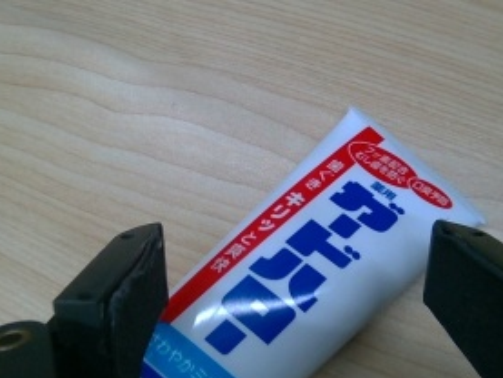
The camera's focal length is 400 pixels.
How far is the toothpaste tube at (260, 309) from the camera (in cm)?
11.5
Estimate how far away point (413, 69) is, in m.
0.16
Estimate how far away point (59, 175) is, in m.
0.16
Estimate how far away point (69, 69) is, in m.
0.17
